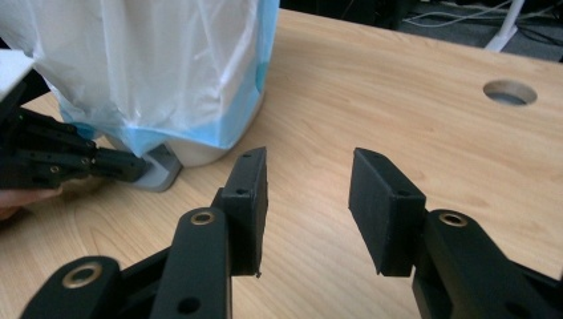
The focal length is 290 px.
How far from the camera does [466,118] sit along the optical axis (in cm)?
30.0

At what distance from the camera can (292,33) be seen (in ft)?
1.61

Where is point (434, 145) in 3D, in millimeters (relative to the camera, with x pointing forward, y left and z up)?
(280, -150, 13)

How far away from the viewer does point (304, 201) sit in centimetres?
25.5

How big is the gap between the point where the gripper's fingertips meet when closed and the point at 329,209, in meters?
0.14

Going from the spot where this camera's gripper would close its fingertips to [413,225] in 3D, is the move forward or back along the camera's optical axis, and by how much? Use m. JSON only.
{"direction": "back", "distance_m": 0.037}

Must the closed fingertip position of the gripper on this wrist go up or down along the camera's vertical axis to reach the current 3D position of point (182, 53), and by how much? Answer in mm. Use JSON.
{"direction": "up", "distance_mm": 79}

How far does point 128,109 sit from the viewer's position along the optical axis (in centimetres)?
21.1

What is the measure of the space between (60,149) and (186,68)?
135 mm

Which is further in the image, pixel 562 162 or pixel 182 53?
pixel 562 162

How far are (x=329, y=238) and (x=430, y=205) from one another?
3.49 inches

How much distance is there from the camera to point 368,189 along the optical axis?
0.297ft

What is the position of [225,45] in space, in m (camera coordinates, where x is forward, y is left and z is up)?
(0.198, 0.038, 0.078)

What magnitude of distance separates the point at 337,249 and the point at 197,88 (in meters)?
0.16

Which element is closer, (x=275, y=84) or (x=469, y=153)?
(x=469, y=153)

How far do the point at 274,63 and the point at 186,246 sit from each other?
0.40 meters

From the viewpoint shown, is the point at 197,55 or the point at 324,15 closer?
the point at 197,55

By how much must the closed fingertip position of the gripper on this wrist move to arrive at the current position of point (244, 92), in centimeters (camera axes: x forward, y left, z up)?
(11.0, 3.7, 5.8)

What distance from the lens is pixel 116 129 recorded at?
225 millimetres

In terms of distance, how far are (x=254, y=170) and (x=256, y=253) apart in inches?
0.95

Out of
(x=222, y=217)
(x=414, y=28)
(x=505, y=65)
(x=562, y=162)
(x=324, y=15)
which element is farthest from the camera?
(x=414, y=28)

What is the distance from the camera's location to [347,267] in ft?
0.69

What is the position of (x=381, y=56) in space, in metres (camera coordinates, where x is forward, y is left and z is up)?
(0.403, -0.141, 0.144)

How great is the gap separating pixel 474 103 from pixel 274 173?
0.23 meters

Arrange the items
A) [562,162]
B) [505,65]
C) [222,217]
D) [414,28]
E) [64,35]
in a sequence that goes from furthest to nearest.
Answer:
1. [414,28]
2. [505,65]
3. [562,162]
4. [64,35]
5. [222,217]

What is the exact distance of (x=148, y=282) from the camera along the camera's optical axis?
2.58 inches

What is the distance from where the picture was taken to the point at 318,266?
0.703 ft
